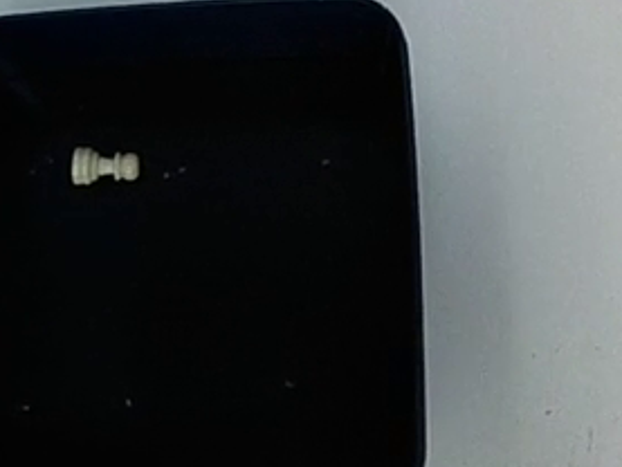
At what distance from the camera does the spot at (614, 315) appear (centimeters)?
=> 30.3 centimeters
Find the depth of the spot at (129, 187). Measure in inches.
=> 12.4 inches
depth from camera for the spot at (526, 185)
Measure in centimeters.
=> 31.7 centimeters
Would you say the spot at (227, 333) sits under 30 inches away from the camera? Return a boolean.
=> true
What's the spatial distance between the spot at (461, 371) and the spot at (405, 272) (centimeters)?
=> 5.7 centimeters
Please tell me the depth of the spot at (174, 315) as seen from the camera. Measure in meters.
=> 0.303 meters
